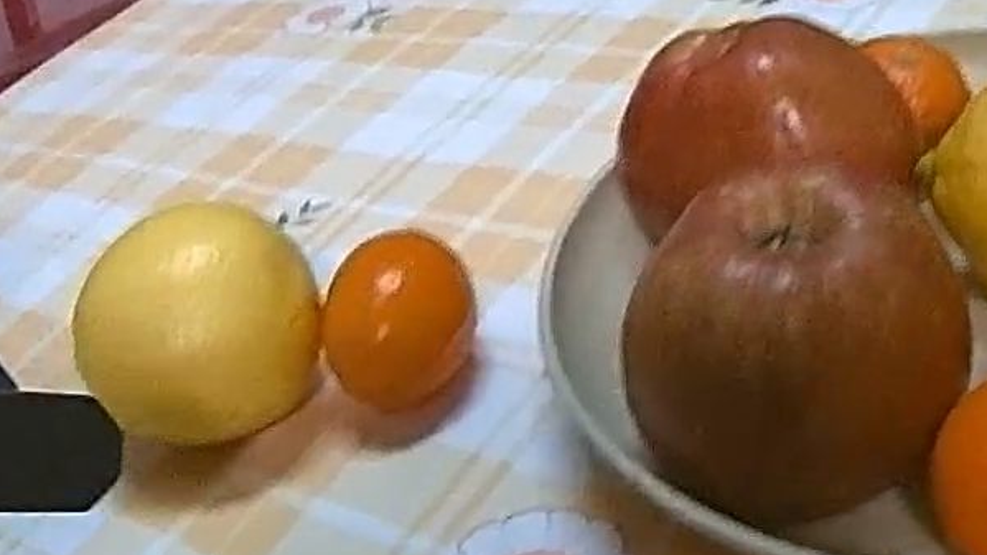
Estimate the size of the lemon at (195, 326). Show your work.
Real size: about 5.5 cm
Opposite edges: (195, 205), (195, 445)
Size in the image = 445 - 205 = 240 px
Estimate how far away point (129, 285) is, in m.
0.258
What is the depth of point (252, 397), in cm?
26.4
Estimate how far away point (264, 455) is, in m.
0.278
